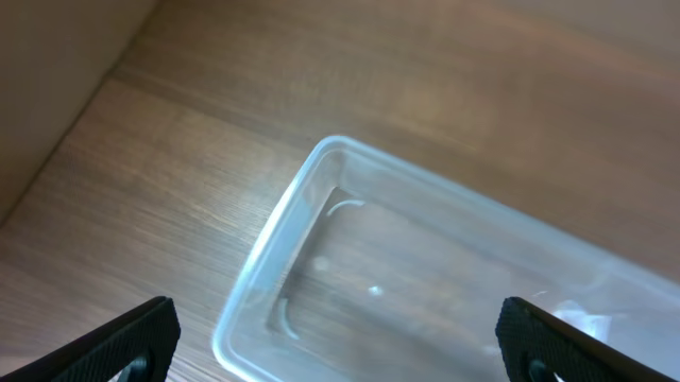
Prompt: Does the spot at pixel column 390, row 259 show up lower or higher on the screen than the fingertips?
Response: higher

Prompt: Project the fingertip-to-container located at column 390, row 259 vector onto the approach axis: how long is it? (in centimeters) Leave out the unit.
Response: 20.9

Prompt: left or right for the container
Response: right

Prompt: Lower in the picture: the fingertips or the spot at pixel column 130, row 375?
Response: the spot at pixel column 130, row 375

